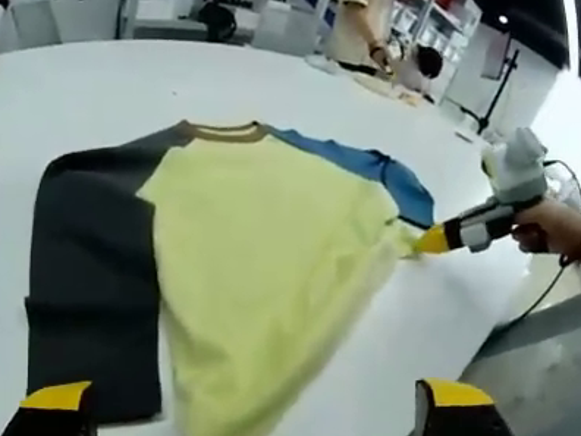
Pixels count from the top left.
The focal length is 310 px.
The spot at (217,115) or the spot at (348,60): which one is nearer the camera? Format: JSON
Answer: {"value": "spot at (217,115)"}
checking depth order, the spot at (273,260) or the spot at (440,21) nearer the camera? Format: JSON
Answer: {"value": "spot at (273,260)"}
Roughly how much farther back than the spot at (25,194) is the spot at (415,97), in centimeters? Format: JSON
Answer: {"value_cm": 138.1}
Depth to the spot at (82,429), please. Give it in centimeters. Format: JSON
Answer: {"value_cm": 5.9}
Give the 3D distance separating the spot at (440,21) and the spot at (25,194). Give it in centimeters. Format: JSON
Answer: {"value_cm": 478.3}
